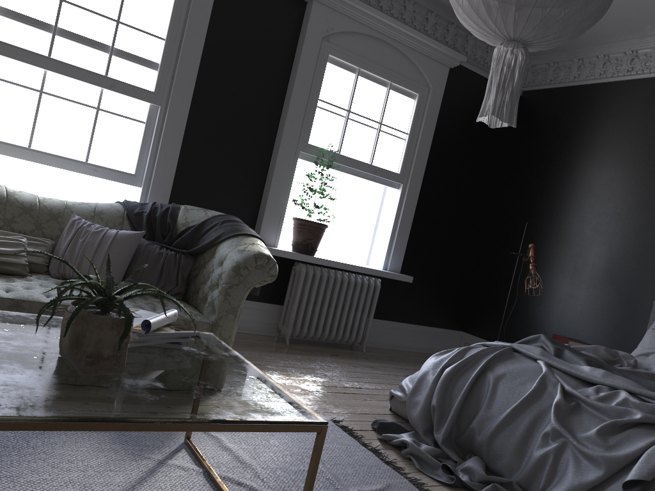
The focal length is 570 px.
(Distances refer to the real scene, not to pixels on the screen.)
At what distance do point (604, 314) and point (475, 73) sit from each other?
124 inches

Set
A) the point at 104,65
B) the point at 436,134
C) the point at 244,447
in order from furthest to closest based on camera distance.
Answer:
the point at 436,134
the point at 104,65
the point at 244,447

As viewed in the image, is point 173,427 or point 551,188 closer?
point 173,427

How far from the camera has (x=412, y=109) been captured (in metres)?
6.31

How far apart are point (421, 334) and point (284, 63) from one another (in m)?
3.58

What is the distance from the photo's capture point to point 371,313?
6.09 meters

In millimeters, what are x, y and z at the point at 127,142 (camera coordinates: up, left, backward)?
(975, 1709, -4850)

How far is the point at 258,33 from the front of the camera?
5330 mm

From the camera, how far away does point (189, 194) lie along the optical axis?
5235 millimetres

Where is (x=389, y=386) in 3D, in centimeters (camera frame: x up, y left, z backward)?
(-113, -54, -493)

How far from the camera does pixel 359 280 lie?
594cm

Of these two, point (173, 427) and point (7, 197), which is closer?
point (173, 427)

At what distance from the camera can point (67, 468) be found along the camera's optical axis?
2290 mm

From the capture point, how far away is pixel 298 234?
18.5 ft

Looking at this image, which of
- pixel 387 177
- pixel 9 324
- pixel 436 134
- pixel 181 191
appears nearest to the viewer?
pixel 9 324

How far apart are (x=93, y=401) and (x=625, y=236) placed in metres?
5.68

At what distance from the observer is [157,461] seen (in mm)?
2526

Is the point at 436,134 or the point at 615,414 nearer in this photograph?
the point at 615,414

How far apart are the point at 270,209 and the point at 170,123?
124 cm

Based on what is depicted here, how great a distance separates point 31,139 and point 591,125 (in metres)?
5.66

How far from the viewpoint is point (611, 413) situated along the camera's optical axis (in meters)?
2.94

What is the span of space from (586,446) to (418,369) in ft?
10.1

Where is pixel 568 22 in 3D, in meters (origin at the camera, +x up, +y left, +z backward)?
(1.03, -1.06, -2.49)
